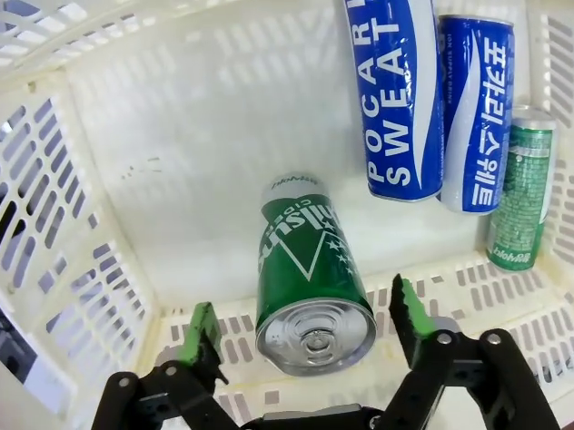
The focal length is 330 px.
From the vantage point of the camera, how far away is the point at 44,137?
16.8 centimetres

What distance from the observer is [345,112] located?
0.217 m

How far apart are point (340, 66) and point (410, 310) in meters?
0.159

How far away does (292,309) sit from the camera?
129 mm

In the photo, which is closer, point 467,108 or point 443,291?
point 467,108

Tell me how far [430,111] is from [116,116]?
0.681 feet

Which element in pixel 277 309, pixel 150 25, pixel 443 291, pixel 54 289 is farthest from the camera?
pixel 443 291

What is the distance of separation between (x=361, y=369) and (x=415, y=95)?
17.9 centimetres

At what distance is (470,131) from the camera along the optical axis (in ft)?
0.580

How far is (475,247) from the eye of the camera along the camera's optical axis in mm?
275

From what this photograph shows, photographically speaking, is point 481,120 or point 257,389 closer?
point 481,120

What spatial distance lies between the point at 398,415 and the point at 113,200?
0.812 ft

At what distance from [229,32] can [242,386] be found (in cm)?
24.3

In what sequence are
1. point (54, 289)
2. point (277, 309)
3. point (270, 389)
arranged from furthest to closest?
point (270, 389)
point (54, 289)
point (277, 309)

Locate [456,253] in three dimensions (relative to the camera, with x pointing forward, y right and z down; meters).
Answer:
(0.277, 0.158, 0.036)

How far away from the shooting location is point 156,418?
0.087 metres

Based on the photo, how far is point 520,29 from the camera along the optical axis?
179 mm

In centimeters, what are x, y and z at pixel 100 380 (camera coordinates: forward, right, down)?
(17.6, -12.6, 11.1)

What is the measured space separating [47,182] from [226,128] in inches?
5.01

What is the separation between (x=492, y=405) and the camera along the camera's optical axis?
74 mm

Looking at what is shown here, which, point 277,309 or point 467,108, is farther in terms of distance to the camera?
point 467,108

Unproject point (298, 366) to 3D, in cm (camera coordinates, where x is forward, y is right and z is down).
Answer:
(14.0, 0.5, 7.0)

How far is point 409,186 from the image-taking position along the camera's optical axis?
18.9 cm
